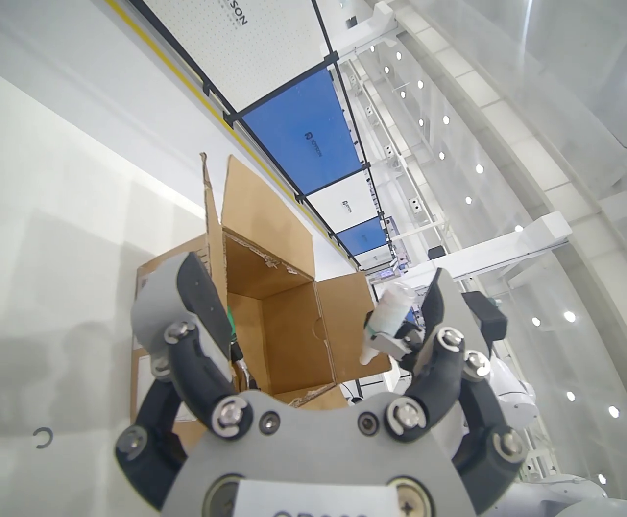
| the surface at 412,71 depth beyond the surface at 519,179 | 5 feet |
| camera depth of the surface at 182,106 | 5 feet |
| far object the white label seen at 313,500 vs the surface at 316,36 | the surface at 316,36 |
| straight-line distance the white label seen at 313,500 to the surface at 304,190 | 11 feet |
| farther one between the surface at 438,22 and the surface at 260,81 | the surface at 438,22 |
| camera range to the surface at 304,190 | 11 feet |
